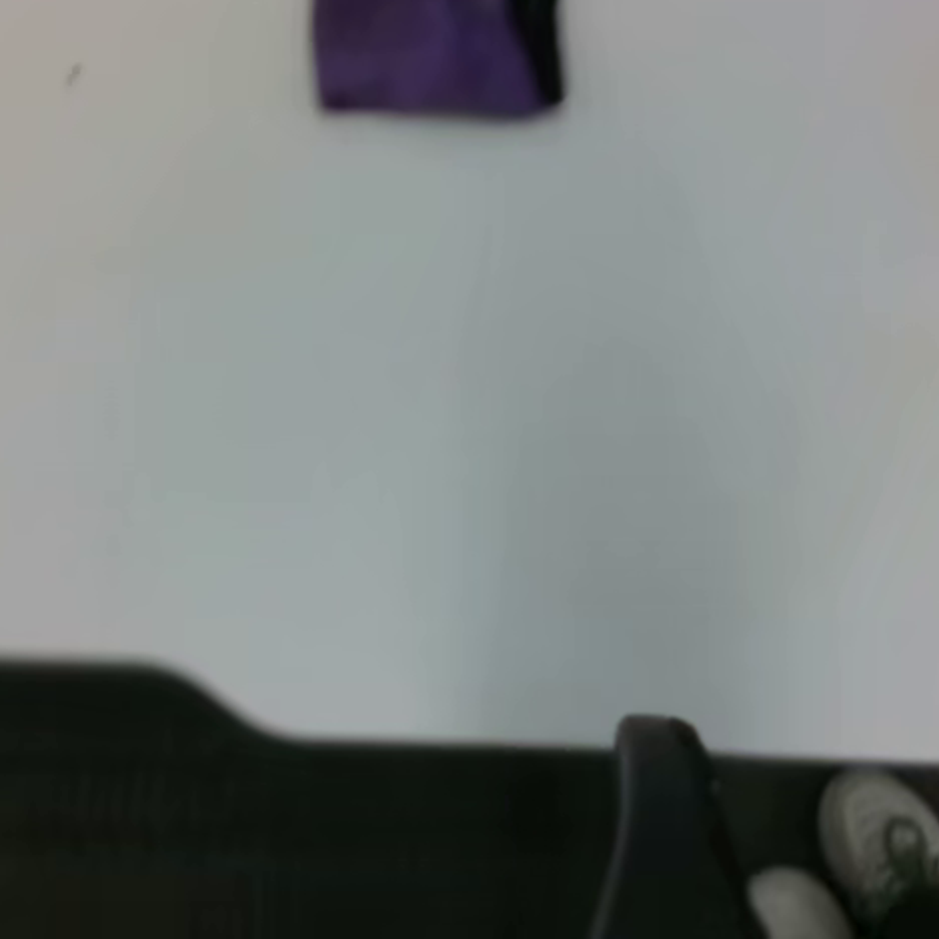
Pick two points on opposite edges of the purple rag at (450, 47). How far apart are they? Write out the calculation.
Real span ≈ 10.4 cm
Endpoints: (315, 47), (557, 47)
Apparent span = 557 - 315 = 242 px
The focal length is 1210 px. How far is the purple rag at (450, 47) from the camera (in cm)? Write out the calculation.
Depth = focal length * real span / apparent span = 1210 * 10.4 / 242 = 52.0 cm
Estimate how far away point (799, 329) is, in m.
0.498
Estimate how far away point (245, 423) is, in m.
0.483
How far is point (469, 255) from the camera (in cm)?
50.7
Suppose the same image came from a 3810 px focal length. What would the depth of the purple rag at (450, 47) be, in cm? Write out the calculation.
Depth = focal length * real span / apparent span = 3810 * 10.4 / 242 = 163.7 cm
